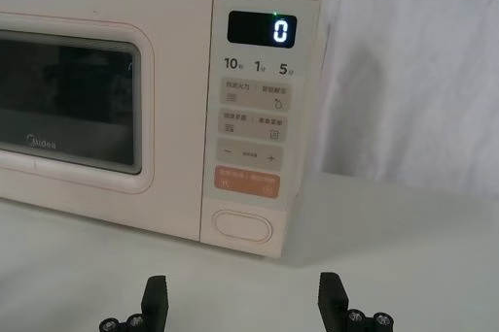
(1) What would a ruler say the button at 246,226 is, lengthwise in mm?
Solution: Approx. 55 millimeters.
